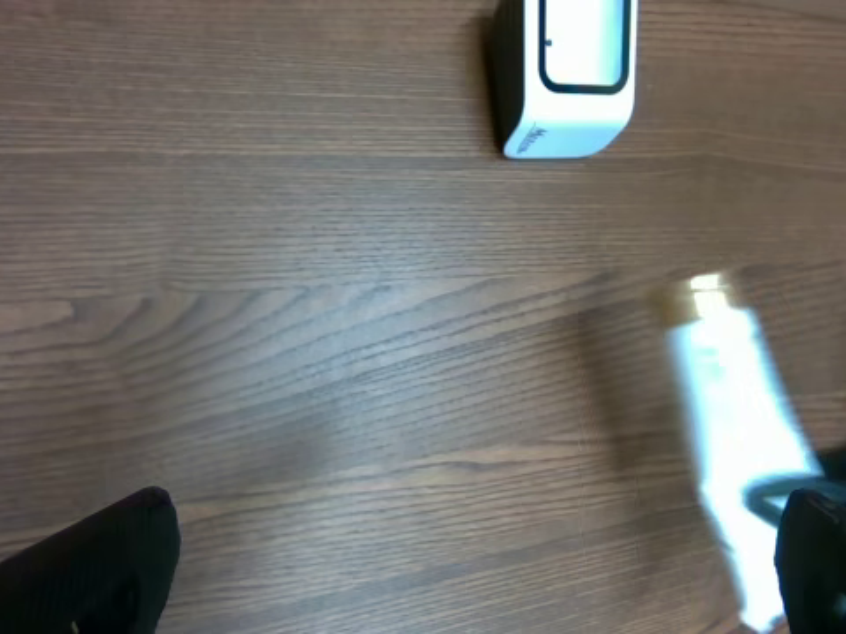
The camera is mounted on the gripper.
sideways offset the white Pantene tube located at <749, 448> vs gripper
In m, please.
0.159 m to the right
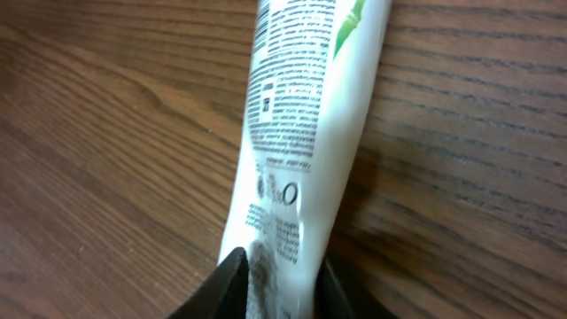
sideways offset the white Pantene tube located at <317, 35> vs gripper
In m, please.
0.012 m to the right
